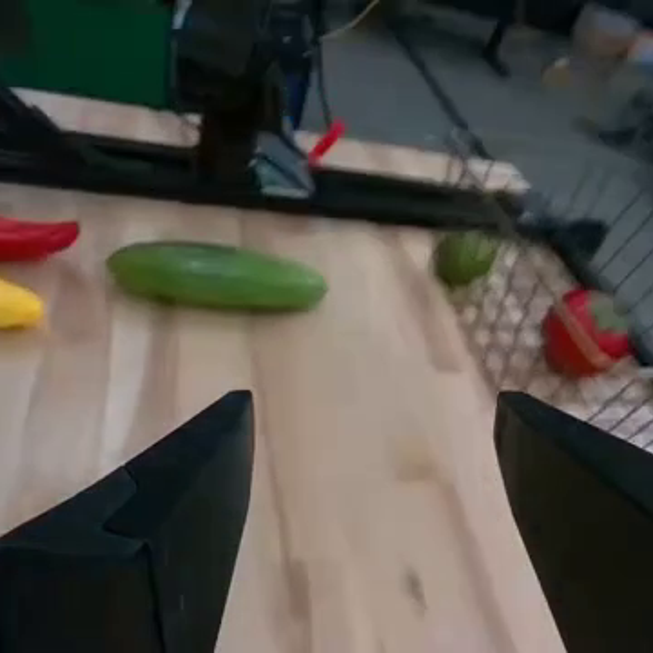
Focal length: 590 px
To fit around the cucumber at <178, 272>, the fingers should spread 46 mm.
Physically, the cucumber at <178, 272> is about 163 mm in length.
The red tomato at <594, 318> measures 67 mm across.
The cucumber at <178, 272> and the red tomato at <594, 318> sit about 322 mm from each other.
